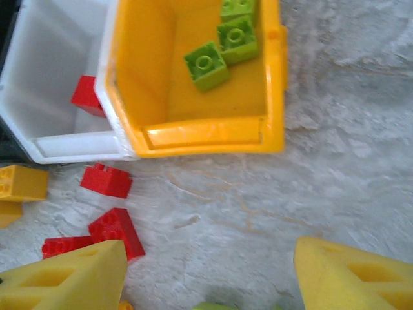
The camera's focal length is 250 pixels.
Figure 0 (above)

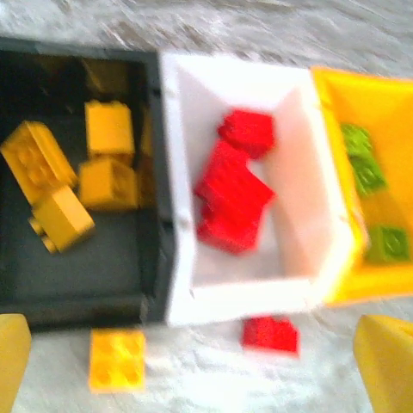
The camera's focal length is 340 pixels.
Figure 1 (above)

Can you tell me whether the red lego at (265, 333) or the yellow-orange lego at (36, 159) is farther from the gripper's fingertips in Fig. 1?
yellow-orange lego

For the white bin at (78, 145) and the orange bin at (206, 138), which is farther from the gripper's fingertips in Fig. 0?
white bin

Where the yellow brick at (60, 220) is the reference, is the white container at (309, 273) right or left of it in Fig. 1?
right

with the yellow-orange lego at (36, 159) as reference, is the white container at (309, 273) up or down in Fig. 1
down

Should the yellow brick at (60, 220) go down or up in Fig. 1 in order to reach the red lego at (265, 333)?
down

